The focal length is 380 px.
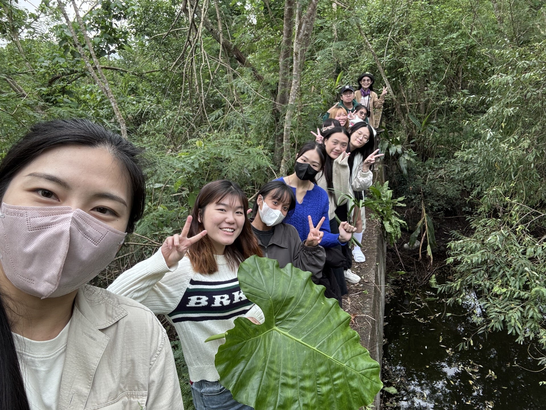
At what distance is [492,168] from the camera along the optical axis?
4648mm

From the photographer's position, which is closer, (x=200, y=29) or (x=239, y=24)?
(x=200, y=29)

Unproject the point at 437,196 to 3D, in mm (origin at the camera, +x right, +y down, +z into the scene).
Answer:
(2940, -145, 6805)

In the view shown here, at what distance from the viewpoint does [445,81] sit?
742 centimetres

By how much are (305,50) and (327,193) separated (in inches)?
80.1

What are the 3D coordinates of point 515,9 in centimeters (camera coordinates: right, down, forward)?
(393, -316, 615)

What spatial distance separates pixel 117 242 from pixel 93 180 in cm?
16

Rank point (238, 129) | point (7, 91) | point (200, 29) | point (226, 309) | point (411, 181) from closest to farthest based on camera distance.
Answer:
point (226, 309), point (7, 91), point (200, 29), point (238, 129), point (411, 181)

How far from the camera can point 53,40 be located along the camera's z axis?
4934 millimetres

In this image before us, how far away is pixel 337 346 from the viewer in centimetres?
138

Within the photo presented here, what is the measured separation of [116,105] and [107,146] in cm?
248

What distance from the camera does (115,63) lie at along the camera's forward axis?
6422 mm

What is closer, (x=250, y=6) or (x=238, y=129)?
(x=238, y=129)

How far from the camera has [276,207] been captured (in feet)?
7.14

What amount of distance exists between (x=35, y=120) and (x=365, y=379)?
111 inches

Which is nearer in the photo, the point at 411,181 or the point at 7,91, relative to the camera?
the point at 7,91

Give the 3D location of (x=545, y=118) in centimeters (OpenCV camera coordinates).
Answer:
(286, -90, 399)

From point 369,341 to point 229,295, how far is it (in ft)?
6.13

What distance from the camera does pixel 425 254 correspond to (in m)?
6.53

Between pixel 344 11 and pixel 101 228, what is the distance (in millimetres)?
5390

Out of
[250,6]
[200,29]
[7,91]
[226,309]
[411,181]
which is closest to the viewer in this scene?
[226,309]

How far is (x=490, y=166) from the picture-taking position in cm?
464

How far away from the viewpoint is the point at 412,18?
22.6ft
